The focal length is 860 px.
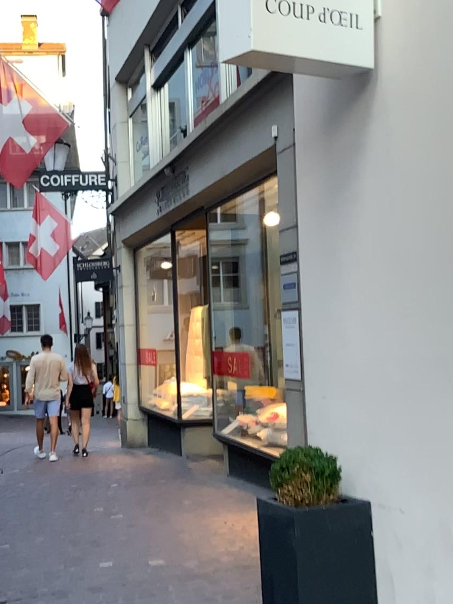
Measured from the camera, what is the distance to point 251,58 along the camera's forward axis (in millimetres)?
3203

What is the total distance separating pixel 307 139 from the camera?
3.91 meters

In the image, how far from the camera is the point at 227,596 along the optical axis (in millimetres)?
4519

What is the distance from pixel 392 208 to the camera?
3378 mm

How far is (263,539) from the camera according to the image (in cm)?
352

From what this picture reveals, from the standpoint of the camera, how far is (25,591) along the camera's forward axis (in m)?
4.69

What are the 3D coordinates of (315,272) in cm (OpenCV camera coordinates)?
(40, -13, 390)

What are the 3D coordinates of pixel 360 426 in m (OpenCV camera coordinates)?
(0.55, 0.51, 3.62)

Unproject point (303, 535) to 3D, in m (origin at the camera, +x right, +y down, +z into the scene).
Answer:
(0.30, 0.92, 3.42)

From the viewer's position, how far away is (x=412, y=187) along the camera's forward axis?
3265 millimetres

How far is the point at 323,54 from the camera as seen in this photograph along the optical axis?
3284 mm

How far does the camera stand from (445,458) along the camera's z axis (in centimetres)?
311
